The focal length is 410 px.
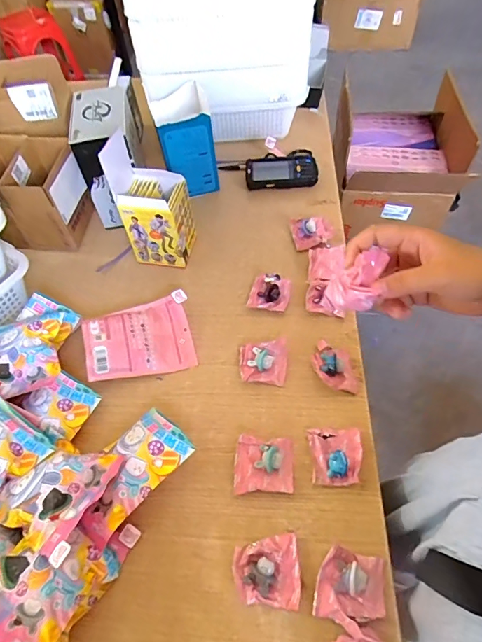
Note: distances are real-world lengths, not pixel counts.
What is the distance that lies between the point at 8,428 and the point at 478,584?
531 mm

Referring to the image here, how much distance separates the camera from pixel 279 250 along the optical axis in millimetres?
790

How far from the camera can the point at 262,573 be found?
46.3 cm

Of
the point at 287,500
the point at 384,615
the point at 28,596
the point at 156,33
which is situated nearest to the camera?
the point at 28,596

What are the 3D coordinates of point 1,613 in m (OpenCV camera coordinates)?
(-0.231, 0.283, 0.392)

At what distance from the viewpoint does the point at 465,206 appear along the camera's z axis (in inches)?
72.68

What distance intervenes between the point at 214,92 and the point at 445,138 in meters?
0.846

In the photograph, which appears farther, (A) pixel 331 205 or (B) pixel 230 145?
(B) pixel 230 145

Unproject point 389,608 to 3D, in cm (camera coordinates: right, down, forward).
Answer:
(17.0, 32.8, 46.7)

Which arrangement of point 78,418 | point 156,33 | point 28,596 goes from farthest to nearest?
1. point 156,33
2. point 78,418
3. point 28,596

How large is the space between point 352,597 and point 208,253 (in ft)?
1.960

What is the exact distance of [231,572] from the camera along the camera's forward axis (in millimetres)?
490

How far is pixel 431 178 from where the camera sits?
1.044 metres

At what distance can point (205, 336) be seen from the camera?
689mm

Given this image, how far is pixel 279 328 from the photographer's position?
0.689 metres

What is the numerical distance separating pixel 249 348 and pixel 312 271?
0.645ft

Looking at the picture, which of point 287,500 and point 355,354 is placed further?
point 355,354

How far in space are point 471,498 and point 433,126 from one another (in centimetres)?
123.5

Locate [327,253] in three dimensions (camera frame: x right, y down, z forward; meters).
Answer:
(0.156, -0.121, 0.742)

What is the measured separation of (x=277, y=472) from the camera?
54.3 centimetres

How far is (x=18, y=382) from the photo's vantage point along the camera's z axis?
59.6 cm

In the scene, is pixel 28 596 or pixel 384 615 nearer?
pixel 28 596

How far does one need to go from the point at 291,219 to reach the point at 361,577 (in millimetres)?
611
